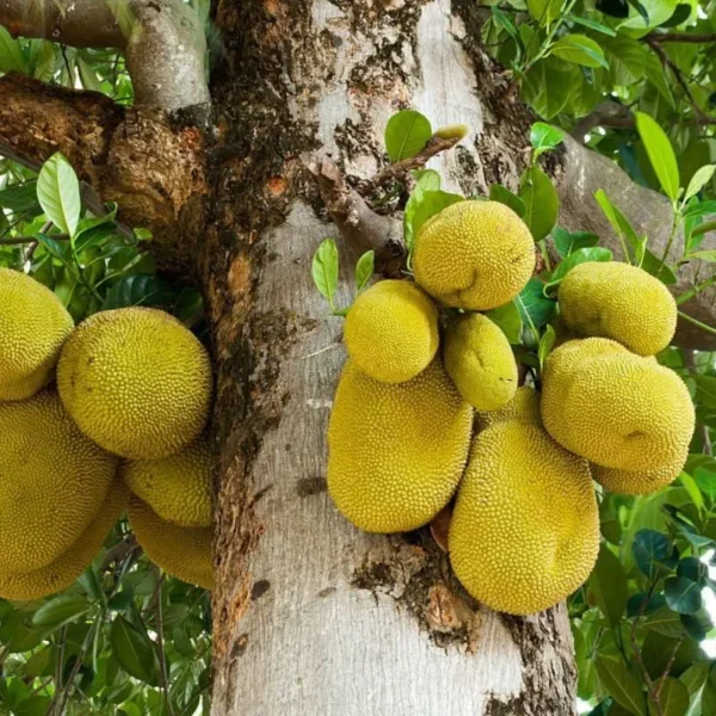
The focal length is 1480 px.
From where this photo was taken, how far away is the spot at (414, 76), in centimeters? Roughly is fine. around 305 centimeters
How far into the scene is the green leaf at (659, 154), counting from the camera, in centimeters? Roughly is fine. around 280 centimeters
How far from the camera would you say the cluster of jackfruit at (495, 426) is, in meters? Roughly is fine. around 2.45 meters
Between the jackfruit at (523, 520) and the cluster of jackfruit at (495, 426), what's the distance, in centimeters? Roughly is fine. around 20 centimeters
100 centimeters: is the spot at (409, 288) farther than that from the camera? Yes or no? yes
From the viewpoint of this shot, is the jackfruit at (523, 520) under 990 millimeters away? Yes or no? no
